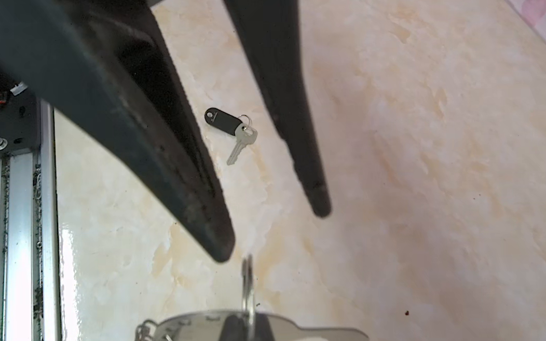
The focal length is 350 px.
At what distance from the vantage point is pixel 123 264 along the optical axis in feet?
1.072

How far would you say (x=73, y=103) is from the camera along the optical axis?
0.064m

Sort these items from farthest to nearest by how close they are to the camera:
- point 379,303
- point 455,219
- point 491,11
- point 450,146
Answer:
point 491,11
point 450,146
point 455,219
point 379,303

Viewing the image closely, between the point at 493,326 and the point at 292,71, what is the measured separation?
38.8 cm

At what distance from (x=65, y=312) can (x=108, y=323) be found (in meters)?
0.039

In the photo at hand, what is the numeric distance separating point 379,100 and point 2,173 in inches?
17.42

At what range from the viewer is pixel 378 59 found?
49.2 centimetres

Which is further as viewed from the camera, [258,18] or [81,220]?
[81,220]

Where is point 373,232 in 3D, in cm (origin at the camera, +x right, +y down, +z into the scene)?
(10.2, 5.8, 38.2)

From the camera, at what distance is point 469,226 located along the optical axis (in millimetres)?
402

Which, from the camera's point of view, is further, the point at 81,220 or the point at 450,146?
the point at 450,146

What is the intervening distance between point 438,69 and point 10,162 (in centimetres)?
54.6

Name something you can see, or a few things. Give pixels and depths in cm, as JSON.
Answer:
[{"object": "table", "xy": [449, 201], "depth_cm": 41.2}]

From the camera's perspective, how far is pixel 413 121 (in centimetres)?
45.3

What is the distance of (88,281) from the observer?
0.315 metres

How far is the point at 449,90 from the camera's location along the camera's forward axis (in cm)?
48.6

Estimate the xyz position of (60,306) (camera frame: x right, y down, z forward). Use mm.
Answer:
(-190, 112, 306)

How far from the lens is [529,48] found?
1.801ft
